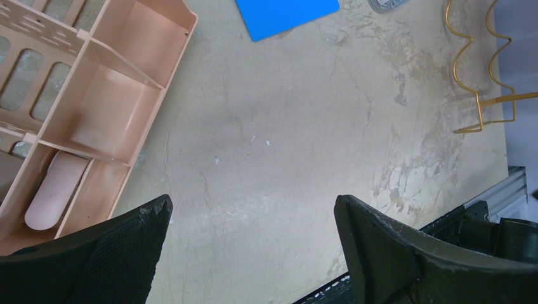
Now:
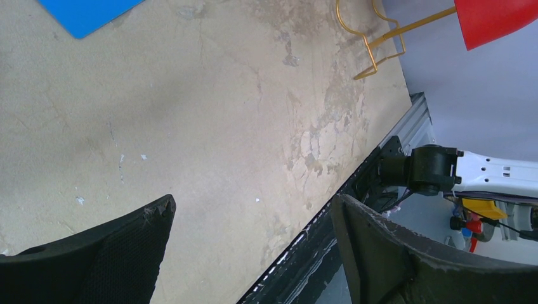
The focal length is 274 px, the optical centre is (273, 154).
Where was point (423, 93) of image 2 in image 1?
[524, 168]
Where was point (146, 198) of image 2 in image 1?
[258, 177]
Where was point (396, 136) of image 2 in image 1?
[484, 201]
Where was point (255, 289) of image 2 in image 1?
[316, 295]
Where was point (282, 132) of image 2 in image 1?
[377, 160]
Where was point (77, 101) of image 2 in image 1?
[238, 85]
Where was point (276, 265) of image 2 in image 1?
[340, 281]
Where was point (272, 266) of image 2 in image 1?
[336, 280]
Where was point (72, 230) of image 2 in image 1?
[205, 181]
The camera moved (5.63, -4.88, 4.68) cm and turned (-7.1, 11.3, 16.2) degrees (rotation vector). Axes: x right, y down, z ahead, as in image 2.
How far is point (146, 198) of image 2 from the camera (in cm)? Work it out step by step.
In image 1: (258, 177)
Lens distortion: small
With the camera's turn undone = (258, 177) rotated by (7.1, -11.3, -16.2) degrees = (206, 155)
Parallax in x = 206 - 146 = 60 px
Pixels from centre = 206 - 273 = -67 px
Depth = (focal length * move right - pixels from centre * move ahead) / parallax = (274 * 5.63 - (-67) * 4.68) / 60 = (1542.62 - (-313.56)) / 60 = 1856.18 / 60 = 30.9 cm
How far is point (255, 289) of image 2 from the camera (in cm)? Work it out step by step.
In image 1: (316, 295)
Lens distortion: small
With the camera's turn undone = (316, 295) rotated by (7.1, -11.3, -16.2) degrees = (292, 243)
Parallax in y = 243 - 289 = -46 px
Pixels from centre = 243 - 154 = 89 px
Depth = (focal length * move down - pixels from centre * move ahead) / parallax = (274 * (-4.88) - 89 * 4.68) / (-46) = (-1337.12 - 416.52) / (-46) = -1753.64 / (-46) = 38.1 cm
